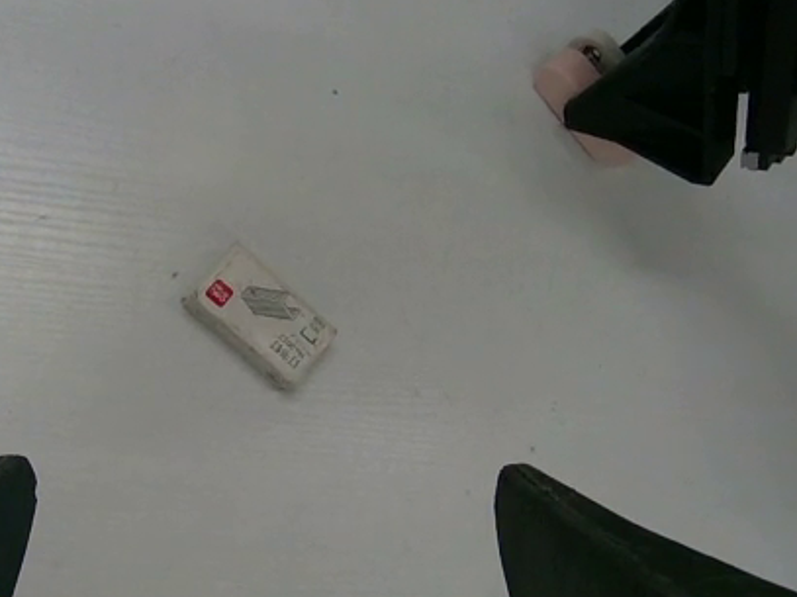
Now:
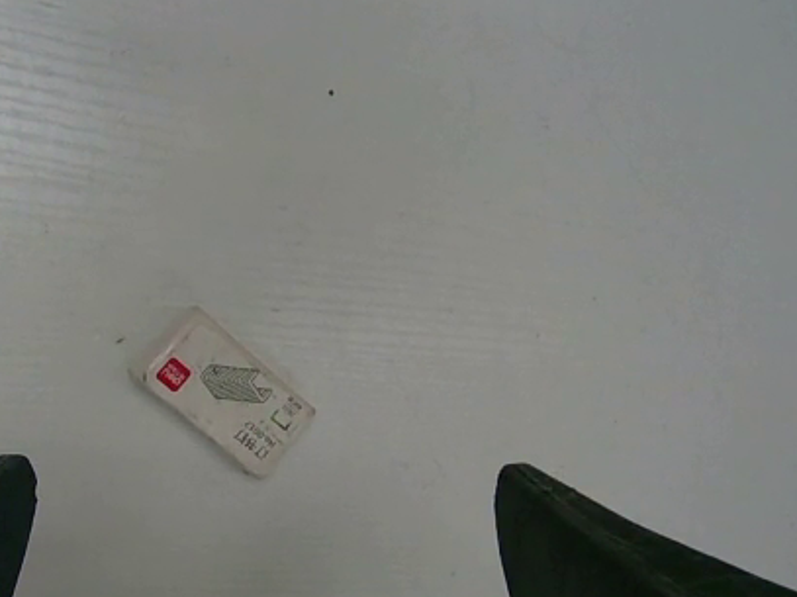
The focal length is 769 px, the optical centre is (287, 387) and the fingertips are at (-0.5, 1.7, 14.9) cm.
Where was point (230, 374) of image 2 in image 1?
[265, 294]
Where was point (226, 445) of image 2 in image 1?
[263, 353]
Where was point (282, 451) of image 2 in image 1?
[311, 362]
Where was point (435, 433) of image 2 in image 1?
[440, 366]
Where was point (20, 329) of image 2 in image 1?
[95, 264]
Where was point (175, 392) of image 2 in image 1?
[221, 307]
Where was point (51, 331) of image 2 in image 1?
[120, 266]
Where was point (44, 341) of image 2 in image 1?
[113, 273]
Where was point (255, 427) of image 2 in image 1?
[287, 340]
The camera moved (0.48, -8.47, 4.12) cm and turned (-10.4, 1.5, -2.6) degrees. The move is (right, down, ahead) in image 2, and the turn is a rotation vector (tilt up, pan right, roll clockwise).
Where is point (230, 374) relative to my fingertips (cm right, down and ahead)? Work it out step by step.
In image 1: (265, 294)
Lens distortion: small
Corrected for the turn = (265, 294) rotated by (10.4, -1.5, 2.6) degrees = (251, 146)
Shift in y = 146 - 374 = -228 px
Pixels from centre = 146 - 387 = -241 px
Depth = (focal length × move down - pixels from centre × move ahead) / shift = (769 × (-8.47) - (-241) × 4.12) / (-228) = (-6513.43 - (-992.92)) / (-228) = -5520.51 / (-228) = 24.2 cm
Right of the camera = (x - centre x) × depth / focal length = (230 - 287) × 24.2 / 769 = -1.8 cm
Down from the camera = (y - centre y) × depth / focal length = (374 - 387) × 24.2 / 769 = -0.4 cm
Offset = (right, down, depth) - fingertips = (-1.8, -0.4, 24.2) - (-0.5, 1.7, 14.9) = (-1.3, -2.1, 9.3) cm
Is that point where the fingertips would close? no
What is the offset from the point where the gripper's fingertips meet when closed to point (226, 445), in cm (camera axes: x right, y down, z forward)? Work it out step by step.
In image 1: (263, 353)
Lens distortion: small
Corrected for the turn = (263, 353) rotated by (10.4, -1.5, 2.6) degrees = (247, 209)
Shift in y = 209 - 445 = -236 px
Pixels from centre = 209 - 387 = -178 px
Depth = (focal length × move down - pixels from centre × move ahead) / shift = (769 × (-8.47) - (-178) × 4.12) / (-236) = (-6513.43 - (-733.36)) / (-236) = -5780.07 / (-236) = 24.5 cm
Right of the camera = (x - centre x) × depth / focal length = (226 - 287) × 24.5 / 769 = -1.9 cm
Down from the camera = (y - centre y) × depth / focal length = (445 - 387) × 24.5 / 769 = 1.8 cm
Offset = (right, down, depth) - fingertips = (-1.9, 1.8, 24.5) - (-0.5, 1.7, 14.9) = (-1.4, 0.1, 9.6) cm
Is that point where the fingertips would close? no
